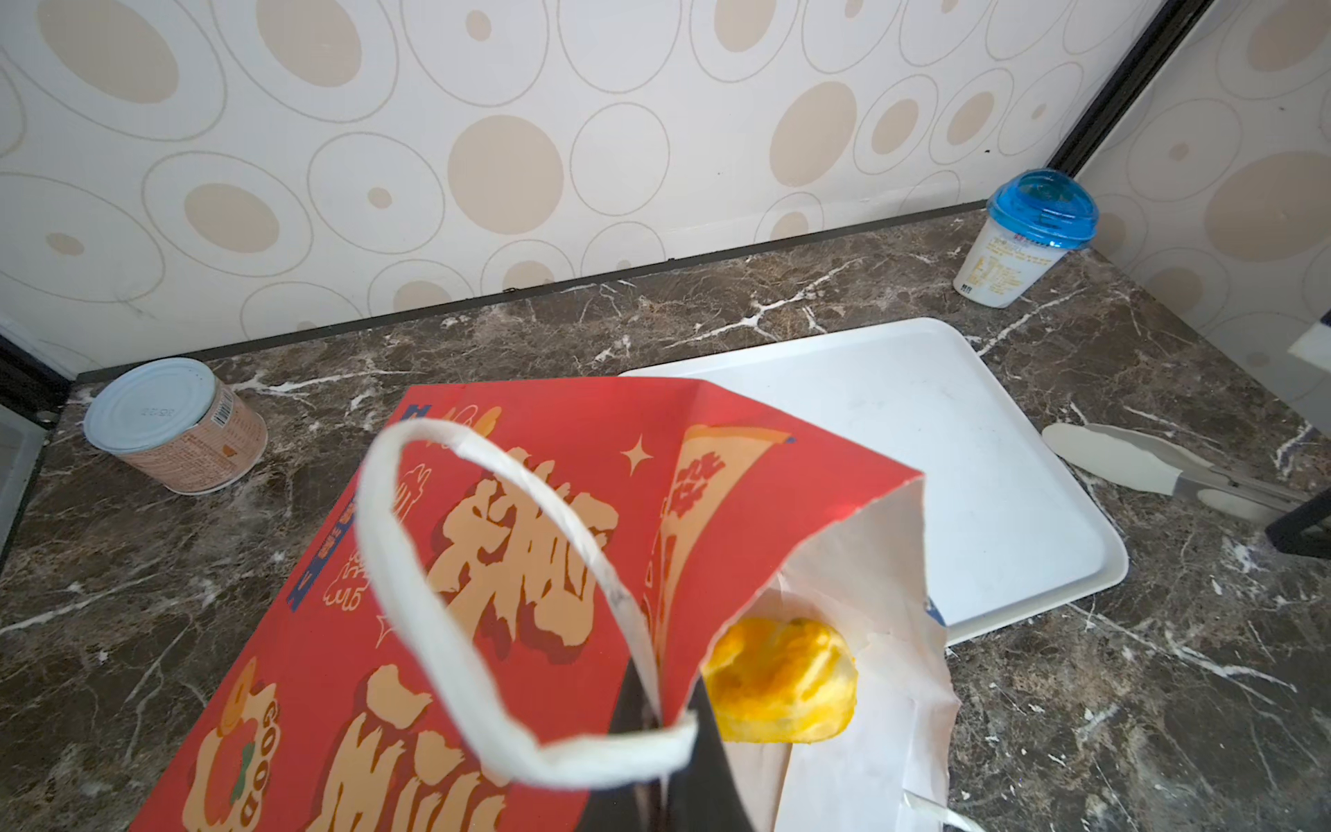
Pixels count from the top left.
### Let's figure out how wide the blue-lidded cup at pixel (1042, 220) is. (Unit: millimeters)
Around 92 mm.

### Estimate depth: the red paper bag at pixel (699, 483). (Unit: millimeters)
Around 95 mm.

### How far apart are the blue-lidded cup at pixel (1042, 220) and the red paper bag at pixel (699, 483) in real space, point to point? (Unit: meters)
Around 0.538 m.

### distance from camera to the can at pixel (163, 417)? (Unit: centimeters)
Around 32.1 cm.

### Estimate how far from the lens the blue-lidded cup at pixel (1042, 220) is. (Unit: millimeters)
Around 448 mm.

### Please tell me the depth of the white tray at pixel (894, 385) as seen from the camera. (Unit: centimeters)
Around 45.6 cm.

